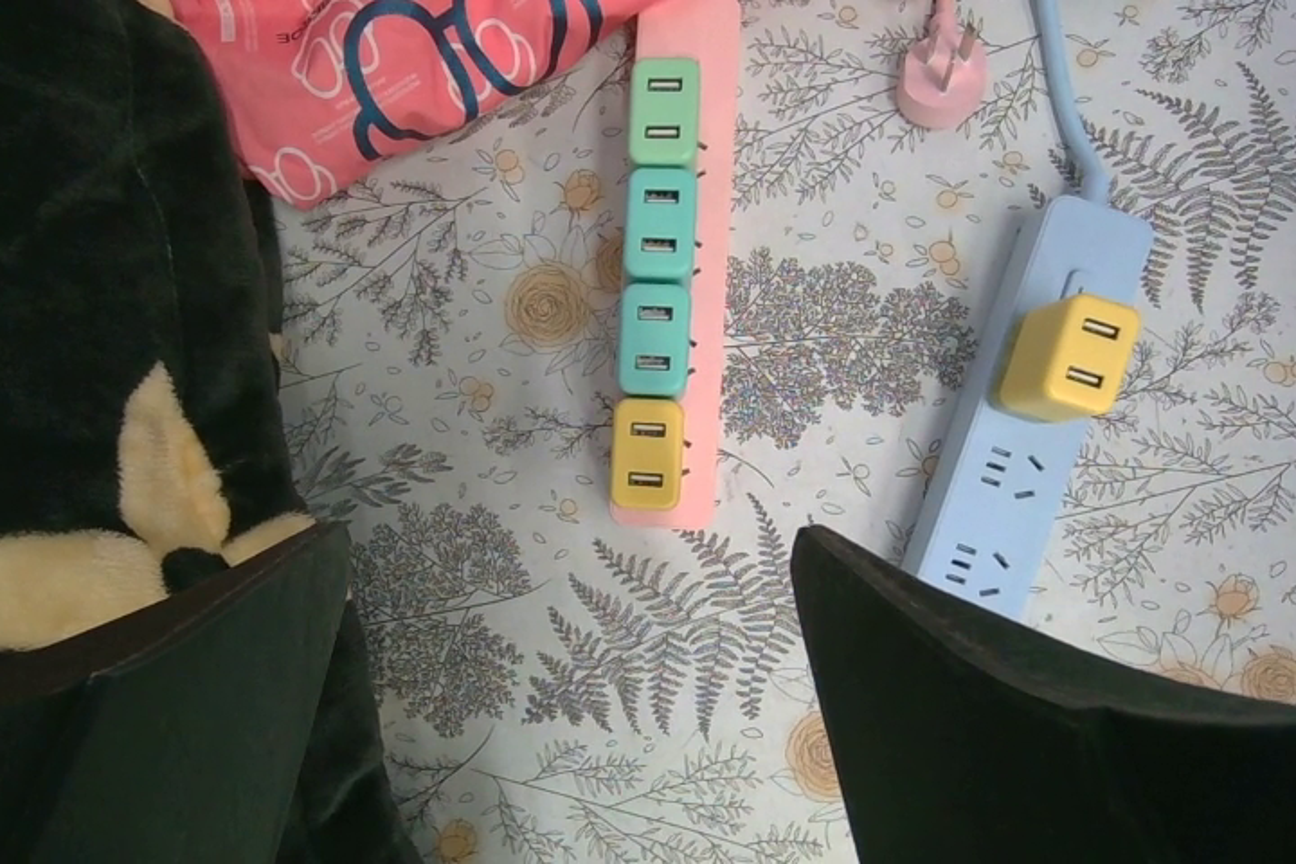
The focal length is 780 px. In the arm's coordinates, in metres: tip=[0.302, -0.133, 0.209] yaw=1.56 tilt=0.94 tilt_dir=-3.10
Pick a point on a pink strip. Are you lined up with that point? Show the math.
Pink strip: at (720, 216)
Going straight down, the gripper lands at: (608, 509)
Gap right in the picture ~ 0.048 m
Gap up in the picture ~ 0.124 m
Picture right, in the arm's axes = (cos(yaw), sin(yaw)) = (cos(1.56), sin(1.56)) = (0.011, 1.000)
Picture up, in the arm's axes = (-sin(yaw), cos(yaw)) = (-1.000, 0.011)
Move = gap right * picture right + gap up * picture up = 0.048 * (0.011, 1.000) + 0.124 * (-1.000, 0.011) = (-0.123, 0.049) m
New position = tip + move = (0.302, -0.133) + (-0.123, 0.049) = (0.179, -0.084) m
Distance to move = sqrt((-0.123)**2 + 0.049**2) = 0.132 m
Lined up (within 0.02 m)? 0.132 >= 0.02, so no
